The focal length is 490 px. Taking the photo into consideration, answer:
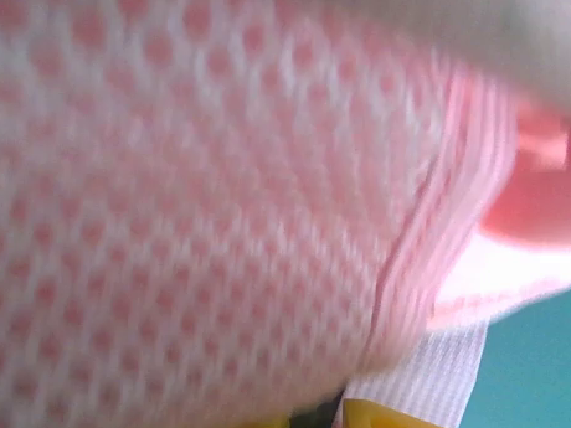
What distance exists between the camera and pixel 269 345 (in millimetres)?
62

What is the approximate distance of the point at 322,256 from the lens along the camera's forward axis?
60 millimetres

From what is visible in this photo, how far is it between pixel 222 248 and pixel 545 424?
118 millimetres

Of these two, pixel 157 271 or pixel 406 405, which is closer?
pixel 157 271

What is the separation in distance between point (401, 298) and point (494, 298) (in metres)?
0.03

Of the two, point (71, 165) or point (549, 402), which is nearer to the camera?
point (71, 165)

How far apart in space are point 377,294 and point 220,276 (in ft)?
0.08

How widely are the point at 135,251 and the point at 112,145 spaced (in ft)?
0.04

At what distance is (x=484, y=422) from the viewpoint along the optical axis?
0.12 m

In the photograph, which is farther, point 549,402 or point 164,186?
point 549,402

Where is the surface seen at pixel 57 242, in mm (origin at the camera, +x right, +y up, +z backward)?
(-21, -3, -45)

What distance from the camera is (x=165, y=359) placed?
0.05 meters

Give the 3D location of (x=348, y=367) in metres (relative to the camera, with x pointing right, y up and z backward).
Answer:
(0.009, -0.023, -0.072)

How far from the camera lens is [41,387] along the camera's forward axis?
0.05m

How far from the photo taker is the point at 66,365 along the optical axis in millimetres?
48

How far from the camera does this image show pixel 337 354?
69 millimetres

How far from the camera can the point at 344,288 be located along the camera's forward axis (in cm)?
6.5

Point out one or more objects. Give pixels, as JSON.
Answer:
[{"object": "white webbing strap", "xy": [426, 380]}]
